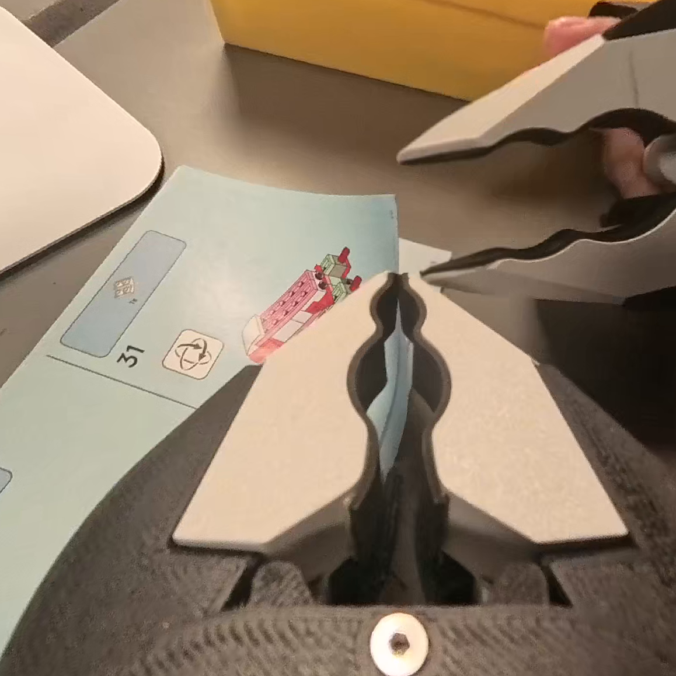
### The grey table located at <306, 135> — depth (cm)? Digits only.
22.8

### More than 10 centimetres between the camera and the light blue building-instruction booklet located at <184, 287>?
Yes.

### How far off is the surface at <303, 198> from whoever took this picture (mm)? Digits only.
209

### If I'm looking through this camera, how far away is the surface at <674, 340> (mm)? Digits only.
181

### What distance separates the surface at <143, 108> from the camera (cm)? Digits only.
23.1

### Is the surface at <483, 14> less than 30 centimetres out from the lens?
Yes.

